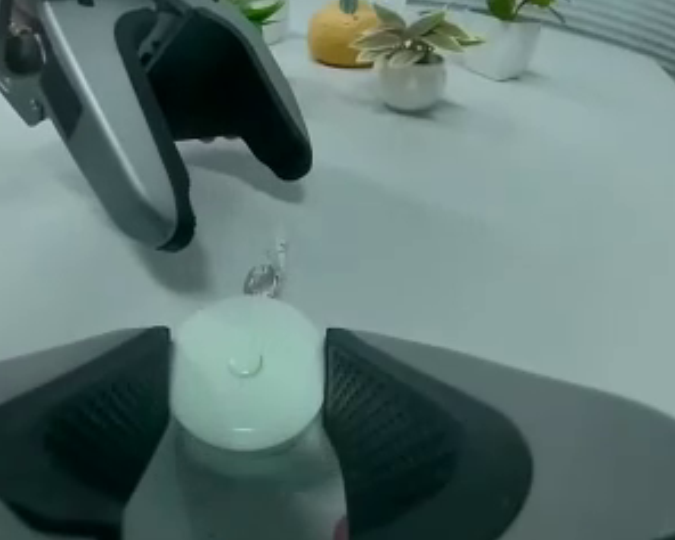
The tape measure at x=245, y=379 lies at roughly 0.118 metres from the camera.
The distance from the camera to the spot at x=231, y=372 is 0.117 metres.
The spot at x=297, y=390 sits 0.120 metres from the camera.
